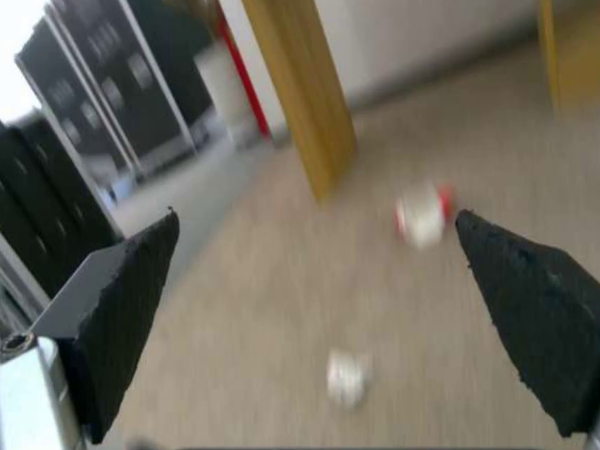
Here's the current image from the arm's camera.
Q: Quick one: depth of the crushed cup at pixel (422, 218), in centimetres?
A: 76.2 cm
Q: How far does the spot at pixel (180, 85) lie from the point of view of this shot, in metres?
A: 2.755 m
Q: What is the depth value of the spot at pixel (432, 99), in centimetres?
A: 113.4 cm
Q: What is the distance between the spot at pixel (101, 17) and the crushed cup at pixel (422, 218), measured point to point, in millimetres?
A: 2906 mm
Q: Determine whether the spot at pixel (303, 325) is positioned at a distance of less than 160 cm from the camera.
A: yep
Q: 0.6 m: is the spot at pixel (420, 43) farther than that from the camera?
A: yep
